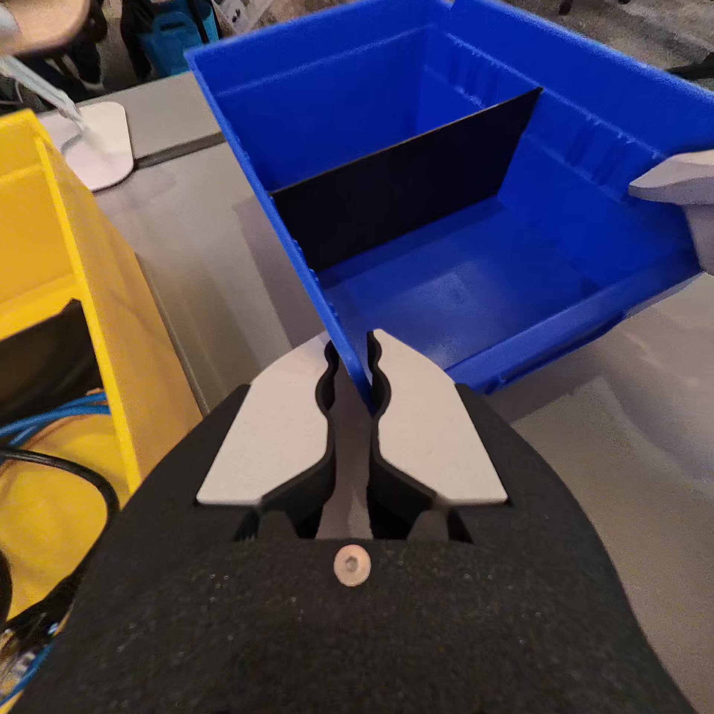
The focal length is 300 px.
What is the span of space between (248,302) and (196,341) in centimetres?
5.0

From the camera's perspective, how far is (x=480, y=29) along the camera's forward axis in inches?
8.74

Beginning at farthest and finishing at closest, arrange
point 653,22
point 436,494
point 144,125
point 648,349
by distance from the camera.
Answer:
point 653,22
point 144,125
point 648,349
point 436,494

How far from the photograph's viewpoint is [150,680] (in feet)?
0.125

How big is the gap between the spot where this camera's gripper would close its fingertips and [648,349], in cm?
21.7

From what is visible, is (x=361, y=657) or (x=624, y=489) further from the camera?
(x=624, y=489)

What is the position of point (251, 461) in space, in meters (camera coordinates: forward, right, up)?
(0.070, -0.025, -0.025)

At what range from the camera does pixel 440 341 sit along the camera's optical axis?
21.3 centimetres

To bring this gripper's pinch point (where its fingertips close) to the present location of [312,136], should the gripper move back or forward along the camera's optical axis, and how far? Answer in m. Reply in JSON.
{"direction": "forward", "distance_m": 0.131}

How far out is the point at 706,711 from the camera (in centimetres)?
13.8

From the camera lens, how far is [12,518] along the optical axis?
0.186m

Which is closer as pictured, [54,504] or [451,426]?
[451,426]

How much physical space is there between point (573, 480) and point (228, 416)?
7.88 inches

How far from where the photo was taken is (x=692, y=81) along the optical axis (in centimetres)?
137.5

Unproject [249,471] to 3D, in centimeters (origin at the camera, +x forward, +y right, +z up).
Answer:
(6.8, -2.5, -2.6)

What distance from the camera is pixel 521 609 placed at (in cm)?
4.4

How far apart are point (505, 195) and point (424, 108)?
0.415 ft

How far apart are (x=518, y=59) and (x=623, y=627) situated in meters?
0.303

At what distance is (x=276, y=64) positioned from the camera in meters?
0.228

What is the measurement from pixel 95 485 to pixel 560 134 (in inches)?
14.85

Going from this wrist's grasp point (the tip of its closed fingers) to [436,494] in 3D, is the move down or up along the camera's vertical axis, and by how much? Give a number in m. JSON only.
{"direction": "down", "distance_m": 0.039}

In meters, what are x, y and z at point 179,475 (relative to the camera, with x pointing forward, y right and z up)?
(0.067, -0.040, -0.027)

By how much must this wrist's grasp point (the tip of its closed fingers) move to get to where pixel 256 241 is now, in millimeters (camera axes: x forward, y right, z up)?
(129, -90, 95)

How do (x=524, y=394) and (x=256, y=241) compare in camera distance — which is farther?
(x=256, y=241)

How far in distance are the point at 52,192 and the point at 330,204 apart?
0.484 feet

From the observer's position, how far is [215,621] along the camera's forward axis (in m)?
0.043

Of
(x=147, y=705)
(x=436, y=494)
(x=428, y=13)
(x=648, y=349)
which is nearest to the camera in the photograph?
(x=147, y=705)
